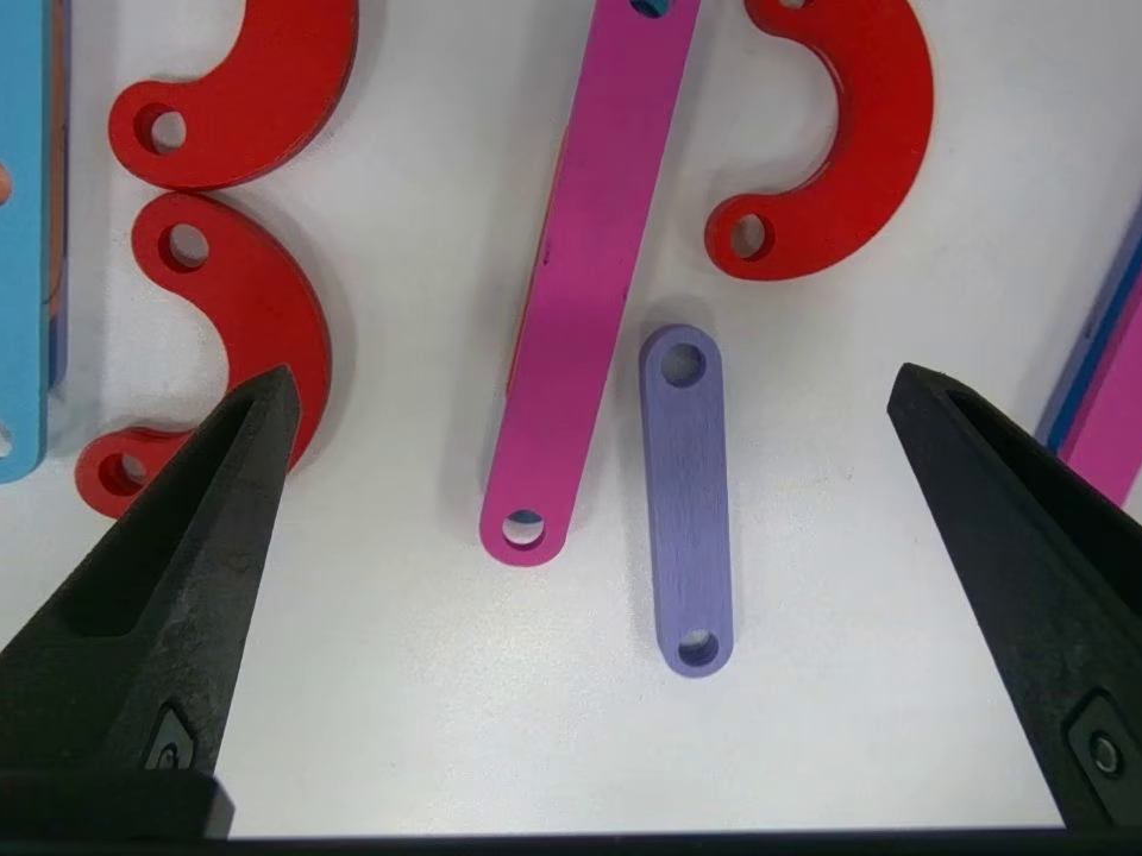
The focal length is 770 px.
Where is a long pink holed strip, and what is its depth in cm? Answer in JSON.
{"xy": [637, 43], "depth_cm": 14.9}
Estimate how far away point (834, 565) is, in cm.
19.5
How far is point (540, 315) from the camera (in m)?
0.161
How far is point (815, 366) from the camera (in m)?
0.181
